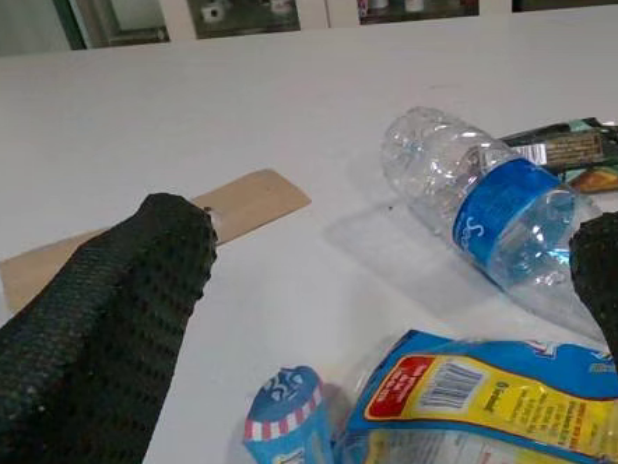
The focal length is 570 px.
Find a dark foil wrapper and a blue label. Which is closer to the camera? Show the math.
Dark foil wrapper: pixel (601, 150), depth ≈ 28.5 cm
Blue label: pixel (491, 199), depth ≈ 22.7 cm
Compare the depths: 22.7 < 28.5
Closer to the camera: blue label
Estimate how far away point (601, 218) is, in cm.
9.8
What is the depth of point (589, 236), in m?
0.099
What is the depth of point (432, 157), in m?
0.257
